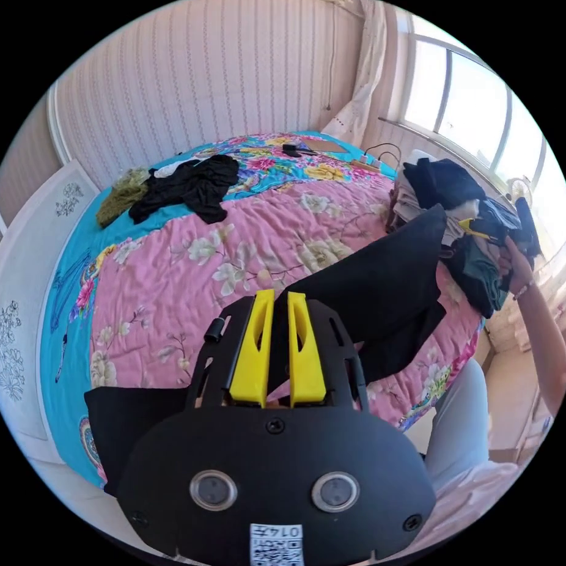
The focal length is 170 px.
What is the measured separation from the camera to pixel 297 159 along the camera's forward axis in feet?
3.016

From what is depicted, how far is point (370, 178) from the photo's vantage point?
0.852 m

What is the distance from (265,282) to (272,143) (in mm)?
1308

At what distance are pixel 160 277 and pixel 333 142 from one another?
1.688m

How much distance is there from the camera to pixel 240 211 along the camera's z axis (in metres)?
0.592

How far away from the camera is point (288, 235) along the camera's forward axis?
1.774 ft

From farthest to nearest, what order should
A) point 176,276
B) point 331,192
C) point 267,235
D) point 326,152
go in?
point 326,152
point 331,192
point 267,235
point 176,276

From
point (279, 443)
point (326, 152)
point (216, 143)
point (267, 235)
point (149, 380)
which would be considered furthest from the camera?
point (216, 143)

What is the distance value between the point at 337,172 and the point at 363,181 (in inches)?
6.21

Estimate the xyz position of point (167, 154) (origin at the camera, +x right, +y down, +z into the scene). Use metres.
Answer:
(-1.078, -1.227, 1.136)

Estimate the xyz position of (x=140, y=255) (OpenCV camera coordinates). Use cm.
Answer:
(-51.2, -10.6, 48.8)

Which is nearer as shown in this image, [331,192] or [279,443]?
[279,443]

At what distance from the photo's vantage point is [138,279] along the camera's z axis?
431mm

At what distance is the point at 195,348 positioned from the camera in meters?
0.344

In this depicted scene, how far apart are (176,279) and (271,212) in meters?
0.382

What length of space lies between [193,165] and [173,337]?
3.540ft

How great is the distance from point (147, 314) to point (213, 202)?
0.488m

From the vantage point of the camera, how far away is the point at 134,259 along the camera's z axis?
1.563 ft

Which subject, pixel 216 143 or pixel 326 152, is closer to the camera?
pixel 326 152

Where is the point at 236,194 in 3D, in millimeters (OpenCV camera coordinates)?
(-203, -387, 683)

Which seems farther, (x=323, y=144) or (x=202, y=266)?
(x=323, y=144)

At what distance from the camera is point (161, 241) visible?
522 millimetres

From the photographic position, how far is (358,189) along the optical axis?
2.435 ft
